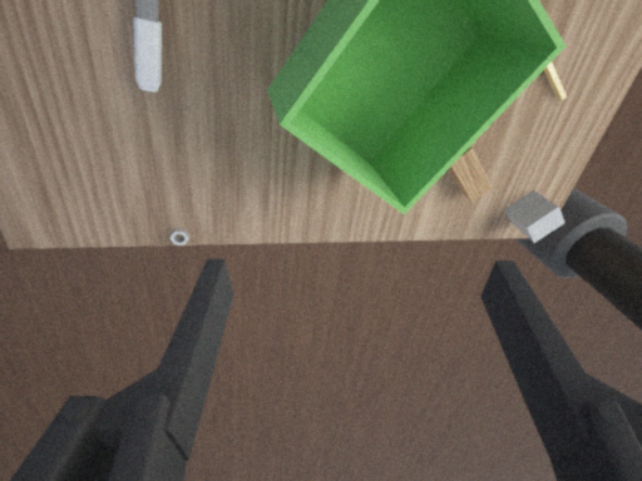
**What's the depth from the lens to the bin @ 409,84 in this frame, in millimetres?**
It's roughly 273 mm from the lens.

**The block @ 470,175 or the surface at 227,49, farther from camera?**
I think the block @ 470,175.

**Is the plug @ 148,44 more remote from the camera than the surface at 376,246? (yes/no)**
no

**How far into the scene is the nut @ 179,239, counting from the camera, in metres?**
I'd say 0.308 m.

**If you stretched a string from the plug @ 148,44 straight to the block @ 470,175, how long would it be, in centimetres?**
It comes to 26.3 cm.

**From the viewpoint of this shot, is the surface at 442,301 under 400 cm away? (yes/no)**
yes

